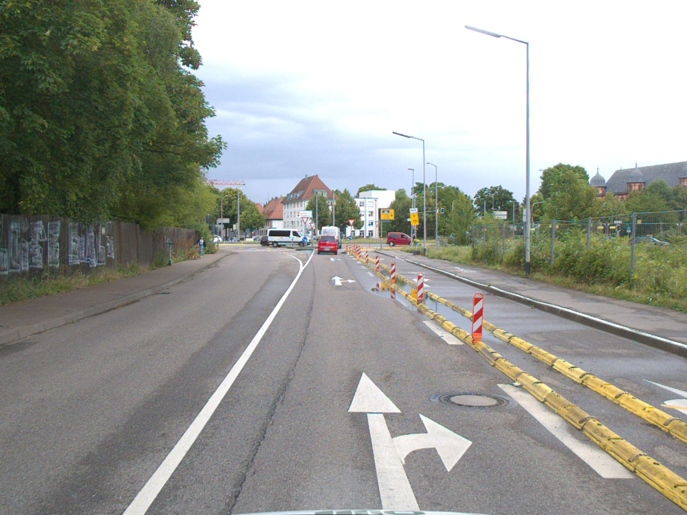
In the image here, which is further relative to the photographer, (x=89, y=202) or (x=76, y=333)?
(x=89, y=202)

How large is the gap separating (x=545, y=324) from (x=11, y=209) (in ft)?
41.9

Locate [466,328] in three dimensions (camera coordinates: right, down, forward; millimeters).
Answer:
(1908, 1052, 10826)

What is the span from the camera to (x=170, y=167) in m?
24.1

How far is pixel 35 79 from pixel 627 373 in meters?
10.6

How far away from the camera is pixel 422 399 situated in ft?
20.8

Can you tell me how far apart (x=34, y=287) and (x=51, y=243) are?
3.00 meters

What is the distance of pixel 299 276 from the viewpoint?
2485 cm

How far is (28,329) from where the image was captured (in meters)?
11.3

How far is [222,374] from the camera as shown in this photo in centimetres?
757

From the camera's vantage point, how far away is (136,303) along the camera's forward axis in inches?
612

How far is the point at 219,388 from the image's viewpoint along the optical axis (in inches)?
267

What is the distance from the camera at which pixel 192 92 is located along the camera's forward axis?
23.9m

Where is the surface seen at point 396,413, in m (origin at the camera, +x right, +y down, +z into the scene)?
(0.45, 1.27, 5.96)

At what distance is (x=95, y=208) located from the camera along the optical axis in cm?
2156

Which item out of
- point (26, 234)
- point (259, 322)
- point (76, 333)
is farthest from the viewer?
point (26, 234)

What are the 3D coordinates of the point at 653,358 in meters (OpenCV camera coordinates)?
(3.93, 1.23, 8.85)

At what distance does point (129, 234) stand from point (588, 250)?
718 inches

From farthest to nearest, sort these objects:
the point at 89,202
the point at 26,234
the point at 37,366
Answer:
the point at 89,202
the point at 26,234
the point at 37,366

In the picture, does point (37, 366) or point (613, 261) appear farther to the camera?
point (613, 261)

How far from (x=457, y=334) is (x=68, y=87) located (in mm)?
7983

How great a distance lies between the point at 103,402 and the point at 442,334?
5773 millimetres

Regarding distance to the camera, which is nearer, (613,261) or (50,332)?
(50,332)
